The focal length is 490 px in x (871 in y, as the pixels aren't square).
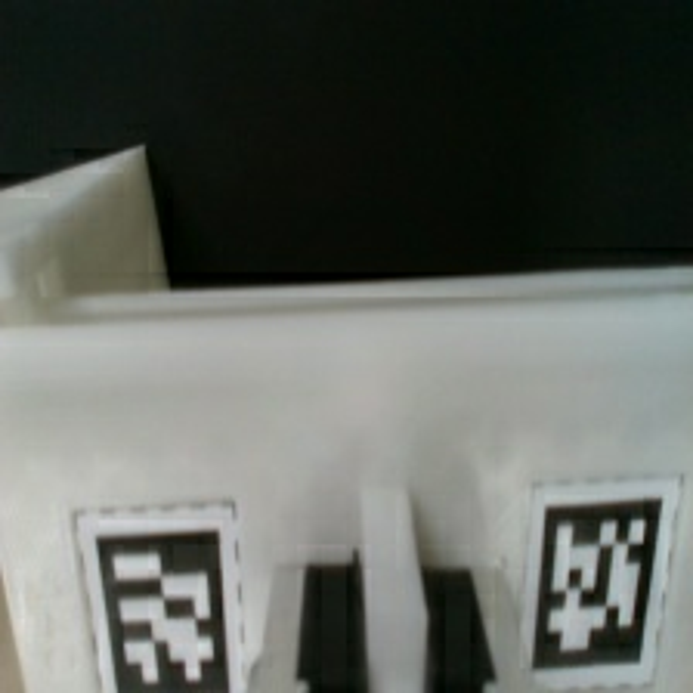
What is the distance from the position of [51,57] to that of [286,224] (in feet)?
0.20

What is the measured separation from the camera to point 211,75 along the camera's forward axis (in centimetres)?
12.3

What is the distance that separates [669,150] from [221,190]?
0.393 feet

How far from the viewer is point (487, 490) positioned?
0.11 metres

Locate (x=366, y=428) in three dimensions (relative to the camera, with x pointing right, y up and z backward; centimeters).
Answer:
(0.3, -1.1, -10.4)

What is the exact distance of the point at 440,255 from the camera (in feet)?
0.44

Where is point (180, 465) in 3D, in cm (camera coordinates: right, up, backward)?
(-3.6, -1.5, -10.4)

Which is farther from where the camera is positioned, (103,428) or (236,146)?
(236,146)

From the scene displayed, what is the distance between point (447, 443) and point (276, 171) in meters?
0.06

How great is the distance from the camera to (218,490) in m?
0.11

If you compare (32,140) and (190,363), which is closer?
(190,363)

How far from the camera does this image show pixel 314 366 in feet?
0.33

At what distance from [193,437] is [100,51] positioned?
0.201 ft

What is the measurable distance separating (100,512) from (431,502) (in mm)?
72

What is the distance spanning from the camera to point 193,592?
11.1 centimetres

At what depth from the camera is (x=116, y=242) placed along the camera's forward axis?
121 mm

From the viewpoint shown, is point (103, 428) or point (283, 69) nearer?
point (103, 428)

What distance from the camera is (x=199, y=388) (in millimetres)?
101

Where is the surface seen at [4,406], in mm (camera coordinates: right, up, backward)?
(-70, -8, -99)

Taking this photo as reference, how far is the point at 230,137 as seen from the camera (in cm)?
12.6

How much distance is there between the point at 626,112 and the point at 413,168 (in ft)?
0.18
